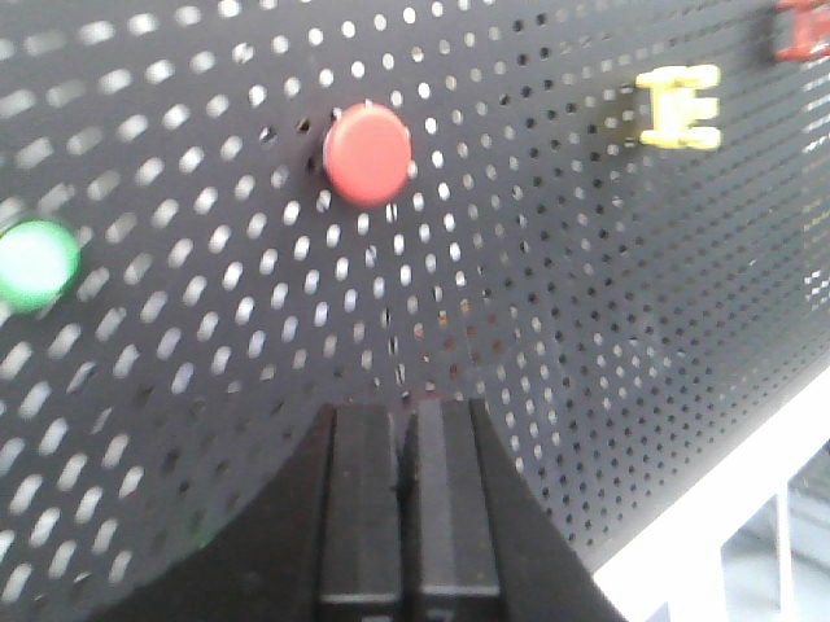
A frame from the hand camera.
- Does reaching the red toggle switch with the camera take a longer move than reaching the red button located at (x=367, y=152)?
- Yes
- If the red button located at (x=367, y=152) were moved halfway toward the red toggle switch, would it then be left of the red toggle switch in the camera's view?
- Yes
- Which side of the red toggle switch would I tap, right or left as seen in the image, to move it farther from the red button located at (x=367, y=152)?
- Left
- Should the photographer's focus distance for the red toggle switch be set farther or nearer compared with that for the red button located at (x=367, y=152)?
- Farther
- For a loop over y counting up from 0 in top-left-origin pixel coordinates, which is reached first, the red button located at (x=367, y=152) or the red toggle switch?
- The red toggle switch
